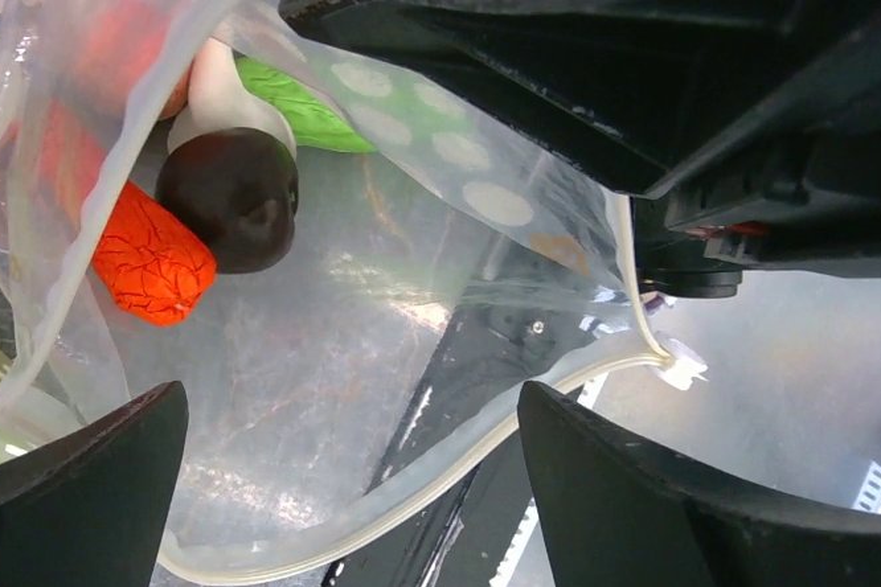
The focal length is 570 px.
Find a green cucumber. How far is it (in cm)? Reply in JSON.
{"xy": [299, 113], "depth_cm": 28.2}
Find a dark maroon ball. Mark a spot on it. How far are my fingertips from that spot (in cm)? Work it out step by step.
Where the fingertips would meet: pixel (352, 390), depth ≈ 14.9 cm
Dark maroon ball: pixel (233, 198), depth ≈ 23.7 cm
Forward = object depth − fingertip depth = 23.7 − 14.9 = 8.8 cm
Right of the fingertips ≈ -5.0 cm
Down from the fingertips ≈ -6.8 cm
Distance = √(forward² + right² + down²) = √(8.8² + (-5.0)² + (-6.8)²) = 12.2 cm
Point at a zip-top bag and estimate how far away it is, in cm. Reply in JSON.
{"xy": [319, 357], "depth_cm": 33.9}
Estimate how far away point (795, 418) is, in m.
0.49
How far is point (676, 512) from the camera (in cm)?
7.4
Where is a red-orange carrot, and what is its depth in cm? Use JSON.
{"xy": [147, 258], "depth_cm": 21.1}
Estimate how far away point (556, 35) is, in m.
0.08
